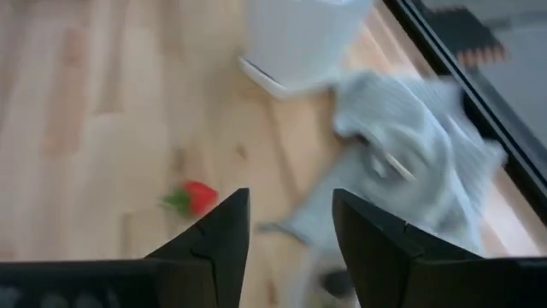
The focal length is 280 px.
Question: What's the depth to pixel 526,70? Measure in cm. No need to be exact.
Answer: I'd say 166 cm.

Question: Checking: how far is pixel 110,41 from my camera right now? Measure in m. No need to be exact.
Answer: Somewhere near 0.38 m.

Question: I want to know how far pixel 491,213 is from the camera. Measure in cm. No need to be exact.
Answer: Approximately 28 cm.

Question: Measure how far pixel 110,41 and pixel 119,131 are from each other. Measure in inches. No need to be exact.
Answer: About 6 in apart.

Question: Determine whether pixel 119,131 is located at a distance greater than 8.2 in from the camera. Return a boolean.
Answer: True

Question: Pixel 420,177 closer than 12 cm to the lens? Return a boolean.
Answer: False

